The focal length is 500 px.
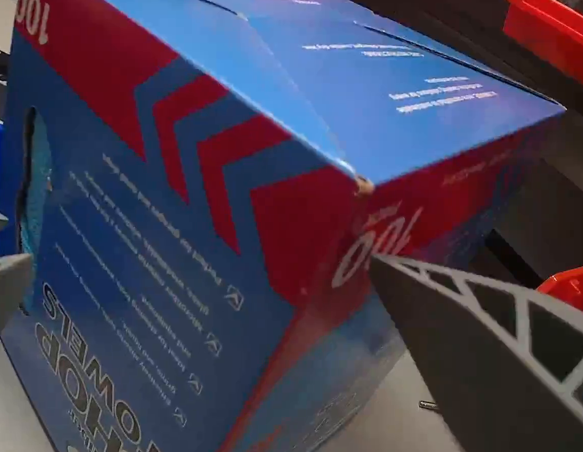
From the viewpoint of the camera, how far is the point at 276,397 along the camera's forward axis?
15.6 cm

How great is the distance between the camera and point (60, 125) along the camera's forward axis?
173 mm

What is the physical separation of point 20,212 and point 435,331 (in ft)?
0.638

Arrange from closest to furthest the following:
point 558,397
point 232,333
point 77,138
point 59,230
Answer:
point 558,397 → point 232,333 → point 77,138 → point 59,230

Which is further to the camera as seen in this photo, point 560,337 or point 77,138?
point 77,138

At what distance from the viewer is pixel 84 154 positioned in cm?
16.6

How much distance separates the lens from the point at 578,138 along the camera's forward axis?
1.474 feet

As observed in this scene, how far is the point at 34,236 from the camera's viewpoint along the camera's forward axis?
0.212 meters

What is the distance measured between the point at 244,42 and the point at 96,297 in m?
0.109

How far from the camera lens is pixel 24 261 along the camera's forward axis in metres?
0.099

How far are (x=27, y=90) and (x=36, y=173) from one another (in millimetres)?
36

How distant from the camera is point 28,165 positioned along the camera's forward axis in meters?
0.198

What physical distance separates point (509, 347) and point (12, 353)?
0.280m

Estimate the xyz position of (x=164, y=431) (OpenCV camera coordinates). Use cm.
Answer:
(-4.2, 7.2, 17.3)

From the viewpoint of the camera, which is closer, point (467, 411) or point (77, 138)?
point (467, 411)

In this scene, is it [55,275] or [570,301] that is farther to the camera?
[570,301]

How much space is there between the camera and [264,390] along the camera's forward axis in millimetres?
142

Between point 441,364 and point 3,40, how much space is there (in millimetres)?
647

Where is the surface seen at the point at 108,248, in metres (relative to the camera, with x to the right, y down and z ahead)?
(-0.063, 0.010, 0.169)

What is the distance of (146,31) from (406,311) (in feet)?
0.319

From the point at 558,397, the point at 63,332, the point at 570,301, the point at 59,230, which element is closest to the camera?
the point at 558,397

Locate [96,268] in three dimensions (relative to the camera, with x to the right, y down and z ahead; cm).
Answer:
(-7.1, 1.8, 17.9)

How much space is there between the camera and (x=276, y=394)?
15.5 cm
